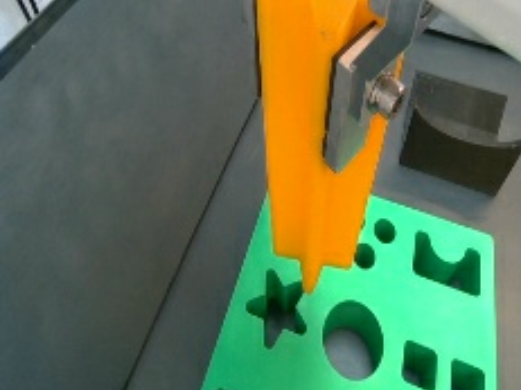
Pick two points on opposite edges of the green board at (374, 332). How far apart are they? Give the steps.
True size: about 23.9 cm
Opposite edges: (222, 332), (495, 332)
Apparent size = 495 - 222 = 273 px
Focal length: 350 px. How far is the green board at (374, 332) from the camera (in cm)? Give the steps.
Distance = focal length * true size / apparent size = 350 * 23.9 / 273 = 30.6 cm
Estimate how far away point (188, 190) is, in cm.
41.0
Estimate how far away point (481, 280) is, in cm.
32.9
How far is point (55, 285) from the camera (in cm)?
30.4
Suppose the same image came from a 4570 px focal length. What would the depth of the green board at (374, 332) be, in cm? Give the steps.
Distance = focal length * true size / apparent size = 4570 * 23.9 / 273 = 400.1 cm
